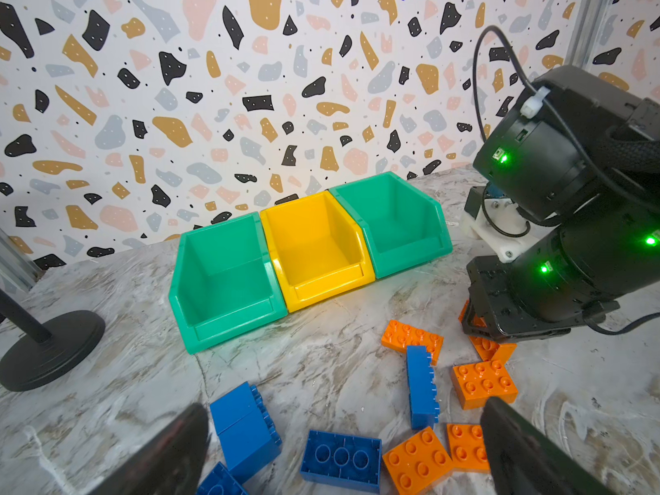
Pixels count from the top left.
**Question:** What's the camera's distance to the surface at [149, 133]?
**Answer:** around 0.525 m

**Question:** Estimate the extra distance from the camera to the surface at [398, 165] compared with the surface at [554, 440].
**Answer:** around 0.436 m

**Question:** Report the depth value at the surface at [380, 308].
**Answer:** around 0.356 m

